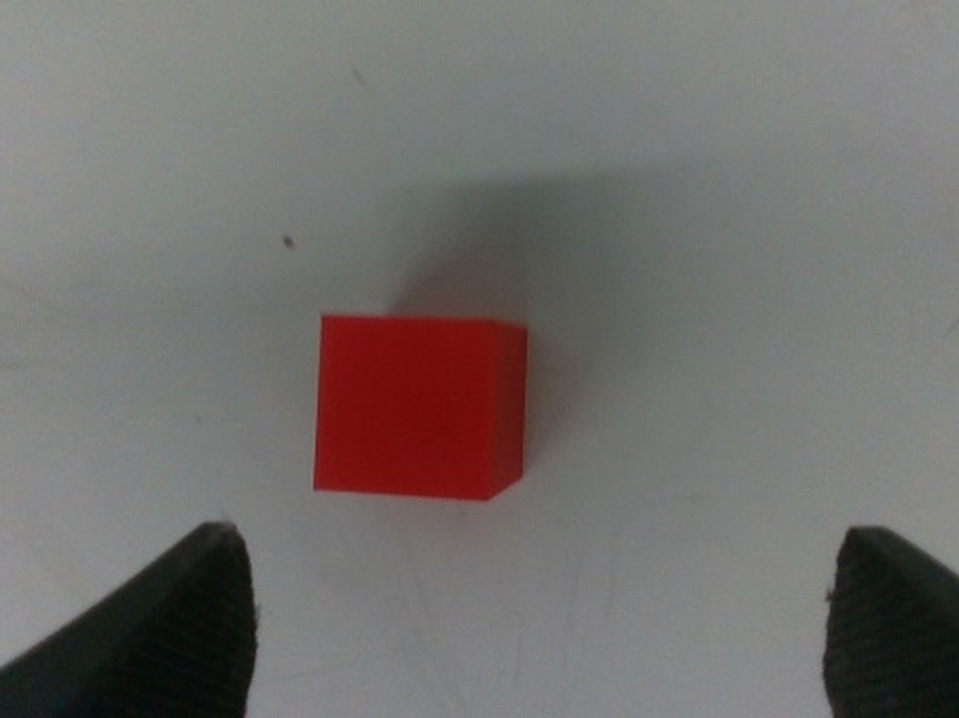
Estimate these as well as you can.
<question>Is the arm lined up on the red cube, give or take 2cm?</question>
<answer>No</answer>
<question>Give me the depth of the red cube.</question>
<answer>Roughly 24.3cm from the viewpoint.</answer>
